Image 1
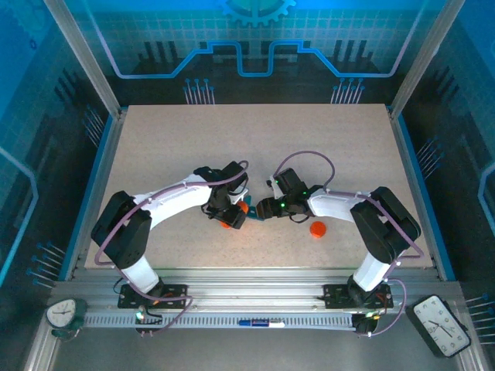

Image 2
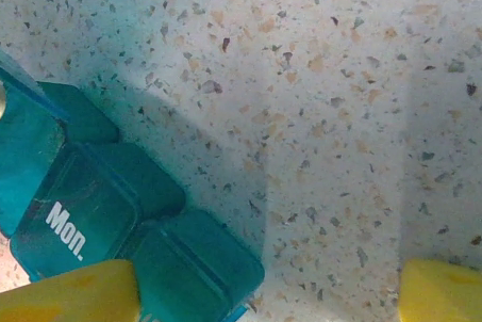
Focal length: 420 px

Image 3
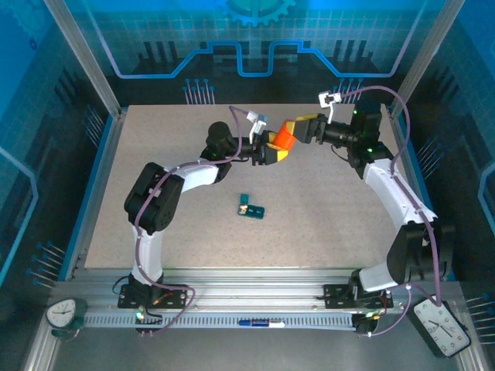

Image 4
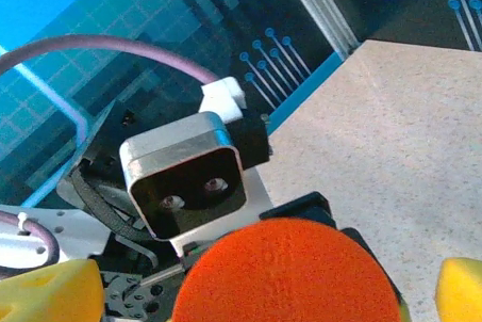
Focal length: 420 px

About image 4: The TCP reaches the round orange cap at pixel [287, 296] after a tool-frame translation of 0.4 centimeters to the right, 0.0 centimeters down and 0.5 centimeters back.
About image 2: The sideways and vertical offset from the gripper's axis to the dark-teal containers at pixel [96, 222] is 4.1 centimeters to the left and 0.7 centimeters up.
